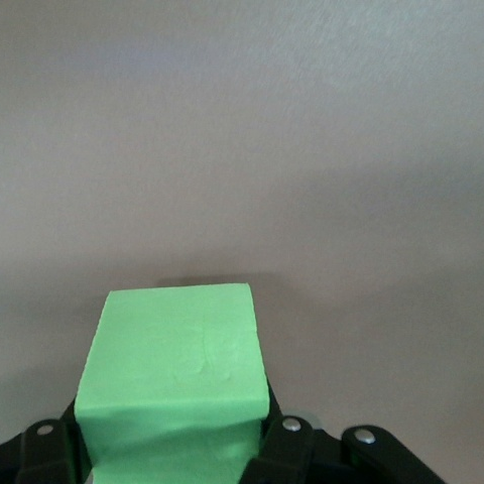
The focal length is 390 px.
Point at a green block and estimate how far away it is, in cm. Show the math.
Location: (172, 402)
Edges: (80, 384), (266, 384)
Apparent size = 266 - 80 = 186 px
Actual size: about 5.8 cm
Distance from the camera = focal length * actual size / apparent size = 390 * 5.8 / 186 = 12.2 cm
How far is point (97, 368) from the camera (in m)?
0.13
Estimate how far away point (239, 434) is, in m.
0.12
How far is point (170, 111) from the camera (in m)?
0.18
